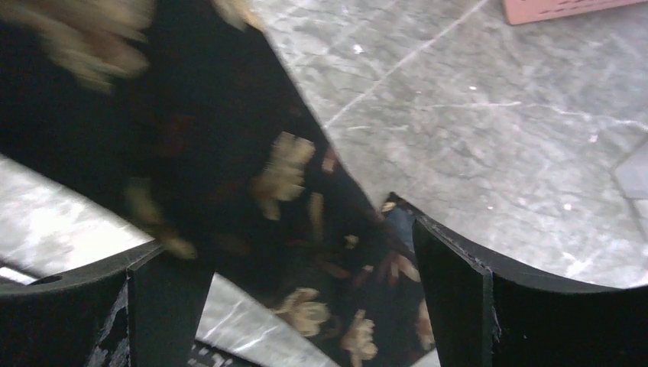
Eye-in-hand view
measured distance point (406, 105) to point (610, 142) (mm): 204
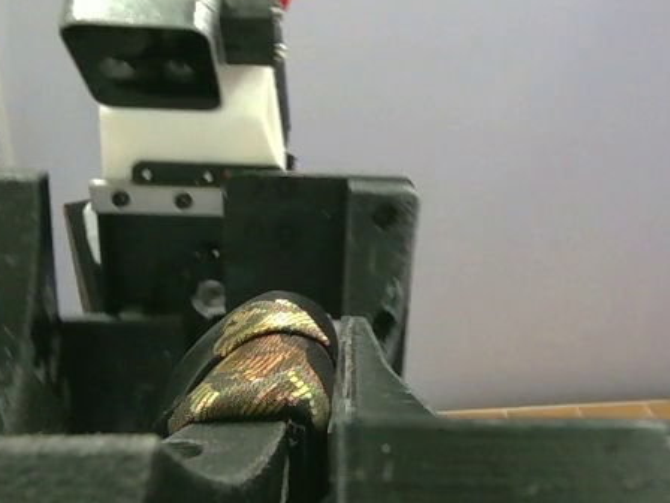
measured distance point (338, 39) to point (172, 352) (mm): 596
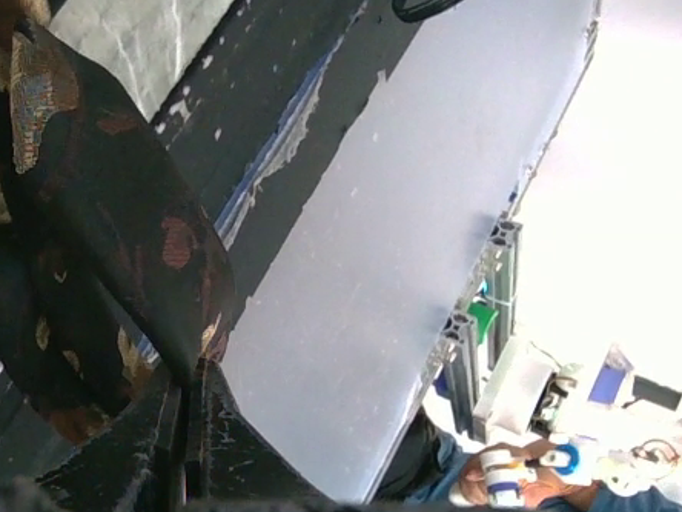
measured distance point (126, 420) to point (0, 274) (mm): 88
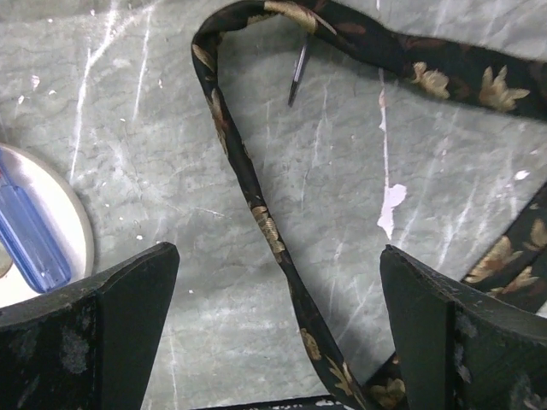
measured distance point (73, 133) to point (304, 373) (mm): 201
